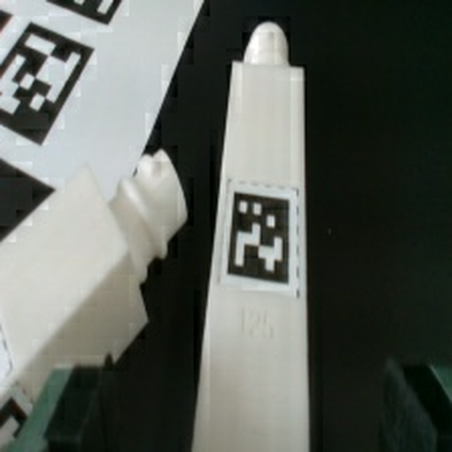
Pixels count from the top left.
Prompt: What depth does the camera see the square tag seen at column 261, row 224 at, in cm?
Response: 10.9

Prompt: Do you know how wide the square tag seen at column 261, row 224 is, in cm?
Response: 2.4

